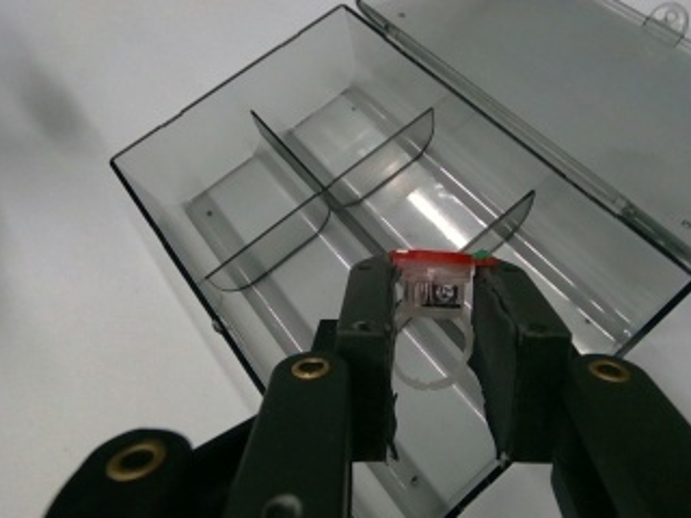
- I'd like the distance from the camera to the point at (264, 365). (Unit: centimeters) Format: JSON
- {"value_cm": 19.5}
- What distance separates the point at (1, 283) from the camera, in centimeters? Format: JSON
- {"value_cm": 24.6}
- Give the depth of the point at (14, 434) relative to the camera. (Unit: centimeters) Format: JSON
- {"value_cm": 20.9}
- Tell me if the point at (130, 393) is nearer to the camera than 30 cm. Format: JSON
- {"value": true}
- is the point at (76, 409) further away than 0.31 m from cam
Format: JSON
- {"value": false}
